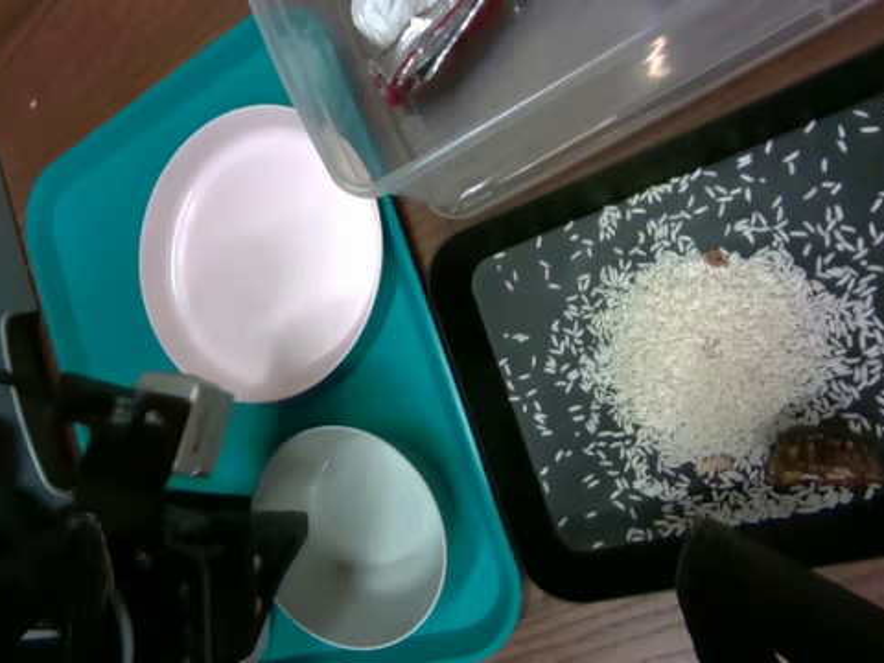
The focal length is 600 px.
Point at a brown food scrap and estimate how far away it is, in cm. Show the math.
Pixel: (824, 453)
Edge pixels: (828, 427), (829, 482)
Size in the image = √((829 − 828)² + (482 − 427)²) = 55 px
Physical size ≈ 2.4 cm
Distance from the camera = focal length × physical size ÷ size in the image = 600 × 2.4 ÷ 55 = 26.2 cm
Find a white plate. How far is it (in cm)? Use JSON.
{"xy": [262, 242], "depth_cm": 39.3}
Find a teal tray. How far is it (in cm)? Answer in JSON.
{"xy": [389, 393], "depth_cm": 36.0}
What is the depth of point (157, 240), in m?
0.41
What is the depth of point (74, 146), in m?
0.45
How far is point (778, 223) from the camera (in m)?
0.27
